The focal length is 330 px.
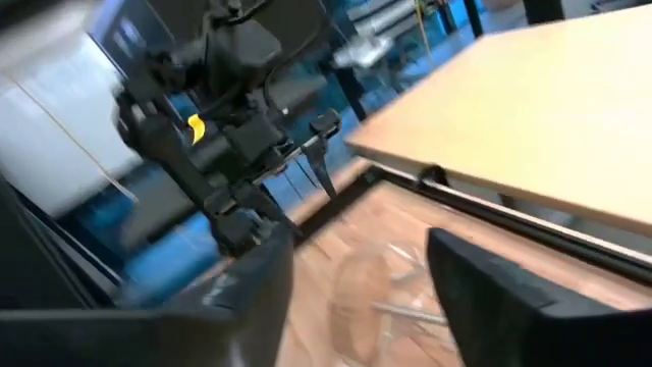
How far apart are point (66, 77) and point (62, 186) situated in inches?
28.38

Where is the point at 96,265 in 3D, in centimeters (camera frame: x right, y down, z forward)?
(-182.9, 62.2, 255.4)

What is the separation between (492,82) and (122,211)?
102.95 inches

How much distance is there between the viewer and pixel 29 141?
80.91 inches

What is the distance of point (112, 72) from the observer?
2.071 meters

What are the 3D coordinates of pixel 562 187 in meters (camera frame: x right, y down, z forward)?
(0.369, 0.002, 0.525)

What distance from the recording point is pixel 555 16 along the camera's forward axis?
1.386m

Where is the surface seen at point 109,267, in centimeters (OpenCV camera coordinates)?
(-175.8, 64.9, 260.3)

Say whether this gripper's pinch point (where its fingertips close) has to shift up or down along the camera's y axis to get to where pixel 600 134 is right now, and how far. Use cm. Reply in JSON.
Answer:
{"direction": "up", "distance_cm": 11.0}

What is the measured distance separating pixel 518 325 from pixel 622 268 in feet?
1.519

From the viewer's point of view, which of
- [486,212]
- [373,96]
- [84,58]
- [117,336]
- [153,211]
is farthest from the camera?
[373,96]

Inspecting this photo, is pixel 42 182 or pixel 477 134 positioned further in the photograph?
pixel 42 182

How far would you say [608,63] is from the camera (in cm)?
74.0

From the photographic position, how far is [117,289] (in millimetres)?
2518

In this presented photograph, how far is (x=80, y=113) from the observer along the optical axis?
2087 mm

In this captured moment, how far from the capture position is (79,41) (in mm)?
1967

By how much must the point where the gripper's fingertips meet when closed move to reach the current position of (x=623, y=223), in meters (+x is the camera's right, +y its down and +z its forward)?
(0.380, 0.032, 0.329)

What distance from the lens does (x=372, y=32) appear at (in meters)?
2.309

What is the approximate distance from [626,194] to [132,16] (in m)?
1.261

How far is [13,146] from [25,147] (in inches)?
2.34

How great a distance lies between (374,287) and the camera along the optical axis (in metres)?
0.518

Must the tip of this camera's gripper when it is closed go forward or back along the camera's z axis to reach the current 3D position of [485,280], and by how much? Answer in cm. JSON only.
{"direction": "back", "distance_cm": 3.7}

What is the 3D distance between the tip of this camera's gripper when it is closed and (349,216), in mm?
665

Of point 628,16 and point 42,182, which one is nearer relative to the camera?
point 628,16

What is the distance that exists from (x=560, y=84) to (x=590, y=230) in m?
0.461

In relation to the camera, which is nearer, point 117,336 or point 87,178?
point 117,336

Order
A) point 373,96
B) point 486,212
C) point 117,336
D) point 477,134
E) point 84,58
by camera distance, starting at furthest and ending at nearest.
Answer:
1. point 373,96
2. point 84,58
3. point 477,134
4. point 486,212
5. point 117,336
